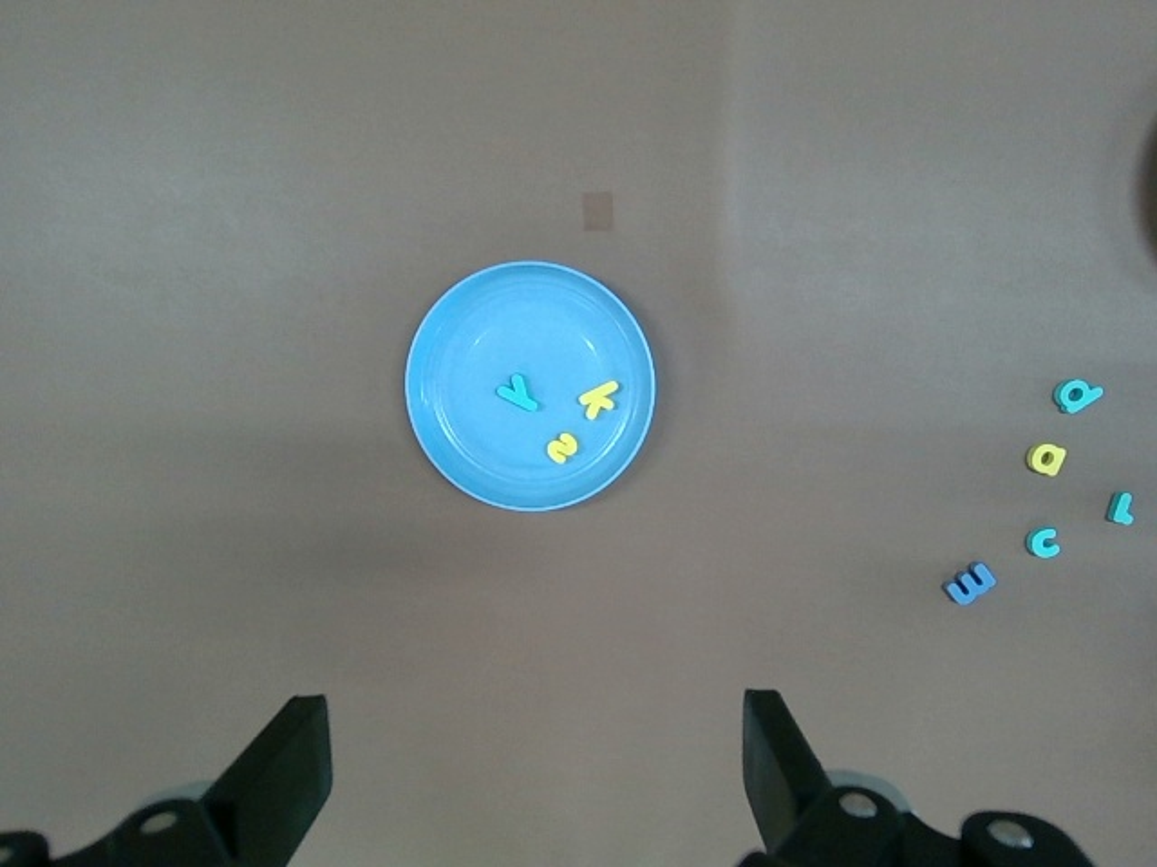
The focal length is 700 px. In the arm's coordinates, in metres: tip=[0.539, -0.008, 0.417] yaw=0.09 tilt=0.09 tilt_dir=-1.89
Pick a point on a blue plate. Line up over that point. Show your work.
Blue plate: at (443, 425)
Where the gripper would land: (589, 432)
Offset right in the image ~ -0.119 m
Offset up in the image ~ 0.009 m
Image right, in the arm's axes = (cos(yaw), sin(yaw)) = (cos(0.09), sin(0.09)) = (0.996, 0.090)
Image up, in the arm's axes = (-sin(yaw), cos(yaw)) = (-0.090, 0.996)
Move = offset right * image right + offset up * image up = -0.119 * (0.996, 0.090) + 0.009 * (-0.090, 0.996) = (-0.119, -0.002) m
New position = tip + move = (0.539, -0.008) + (-0.119, -0.002) = (0.420, -0.010) m
Length of the move = sqrt((-0.119)**2 + (-0.002)**2) = 0.119 m
Already lined up (within 0.02 m)? 0.119 >= 0.02, so no
